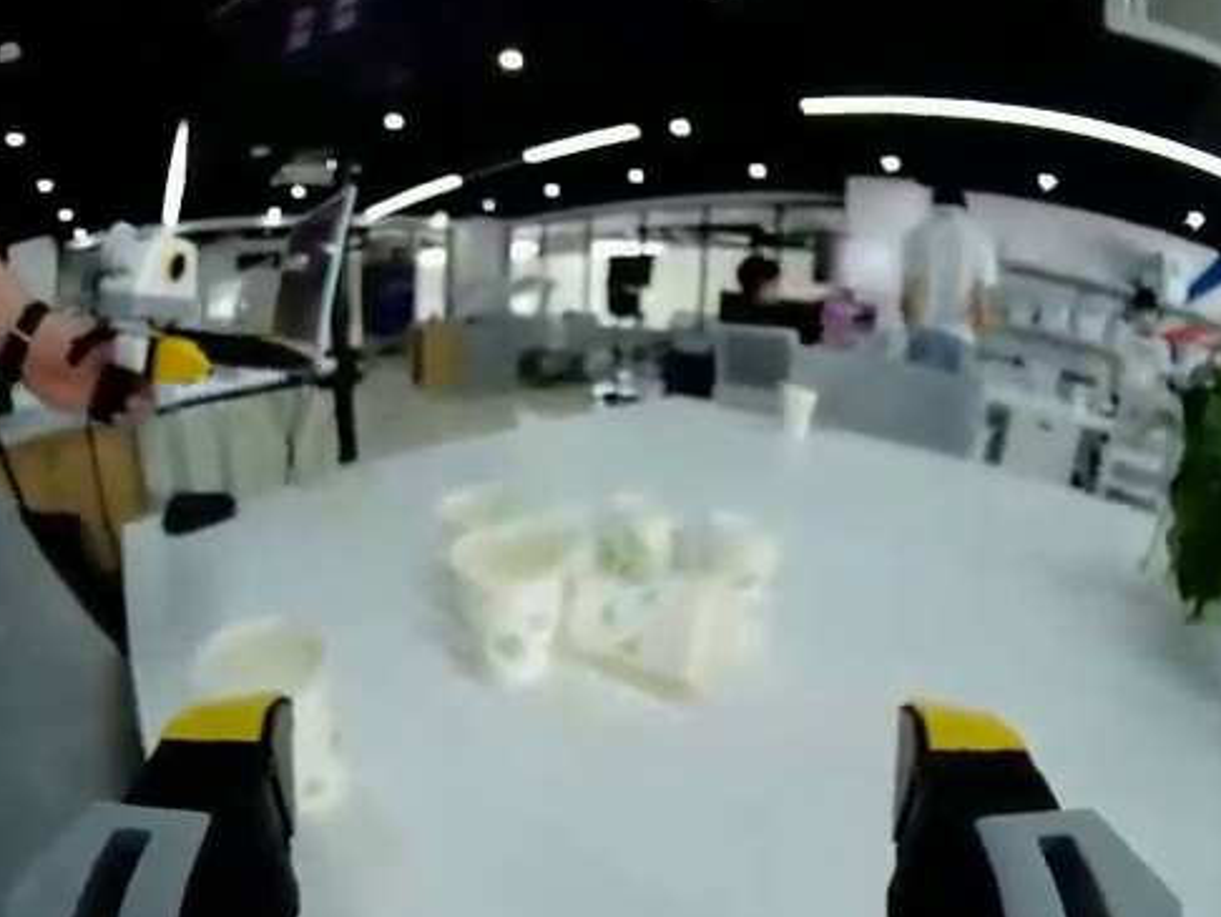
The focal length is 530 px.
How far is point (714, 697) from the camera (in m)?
0.305
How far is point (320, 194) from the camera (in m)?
4.953
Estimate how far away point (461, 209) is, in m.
5.627
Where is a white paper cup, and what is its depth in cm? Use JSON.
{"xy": [516, 566], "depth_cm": 32.6}
